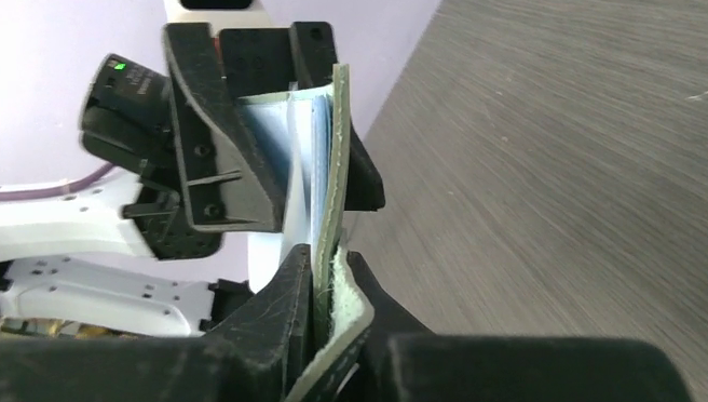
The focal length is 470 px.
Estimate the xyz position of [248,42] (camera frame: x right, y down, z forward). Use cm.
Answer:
(-5.5, -8.2, 24.1)

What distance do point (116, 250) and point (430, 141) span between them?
1.082 feet

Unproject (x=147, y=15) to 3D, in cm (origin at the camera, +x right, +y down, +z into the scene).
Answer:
(-28.4, -25.4, 62.9)

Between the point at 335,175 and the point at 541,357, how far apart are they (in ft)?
0.343

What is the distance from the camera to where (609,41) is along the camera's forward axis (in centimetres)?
33.8

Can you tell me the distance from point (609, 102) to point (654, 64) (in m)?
0.033

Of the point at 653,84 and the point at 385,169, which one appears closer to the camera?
the point at 653,84

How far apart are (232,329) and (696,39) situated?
321 mm

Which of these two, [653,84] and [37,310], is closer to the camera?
[653,84]

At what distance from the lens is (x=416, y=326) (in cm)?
8.5

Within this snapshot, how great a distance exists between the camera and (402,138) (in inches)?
22.89

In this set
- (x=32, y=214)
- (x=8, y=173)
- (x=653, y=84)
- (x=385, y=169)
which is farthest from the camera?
(x=8, y=173)

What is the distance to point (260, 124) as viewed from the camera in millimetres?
195

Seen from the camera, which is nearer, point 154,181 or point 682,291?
point 682,291

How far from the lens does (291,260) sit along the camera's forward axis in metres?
0.124

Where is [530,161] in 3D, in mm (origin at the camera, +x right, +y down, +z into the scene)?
(137, -31, 367)

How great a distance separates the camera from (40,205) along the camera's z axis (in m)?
0.361

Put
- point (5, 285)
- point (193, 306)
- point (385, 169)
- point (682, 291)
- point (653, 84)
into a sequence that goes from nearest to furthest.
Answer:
point (682, 291) → point (653, 84) → point (5, 285) → point (193, 306) → point (385, 169)

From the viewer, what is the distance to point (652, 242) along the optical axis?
0.260m

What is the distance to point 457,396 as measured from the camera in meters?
0.032

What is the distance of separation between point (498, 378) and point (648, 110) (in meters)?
0.317

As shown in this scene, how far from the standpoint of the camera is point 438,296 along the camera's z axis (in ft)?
1.345

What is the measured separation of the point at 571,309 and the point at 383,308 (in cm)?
23.9
